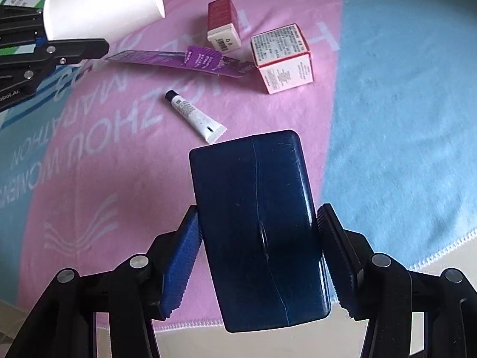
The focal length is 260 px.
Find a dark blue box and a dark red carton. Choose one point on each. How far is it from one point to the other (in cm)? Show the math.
Dark blue box: pixel (261, 231), depth ~ 10.3 cm
Dark red carton: pixel (223, 21), depth ~ 24.8 cm
Offset in the image plane ~ 16.8 cm
Depth offset = 24.8 - 10.3 = 14.5 cm
Straight-line distance = sqrt(offset in the image plane**2 + depth offset**2) = sqrt(16.8**2 + 14.5**2) = 22.2 cm
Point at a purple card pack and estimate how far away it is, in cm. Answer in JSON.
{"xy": [176, 61], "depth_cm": 26.2}
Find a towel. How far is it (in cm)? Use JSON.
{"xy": [405, 74], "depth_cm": 20.2}
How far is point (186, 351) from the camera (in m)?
0.16
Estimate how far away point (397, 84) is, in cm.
20.1
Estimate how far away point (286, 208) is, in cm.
10.4
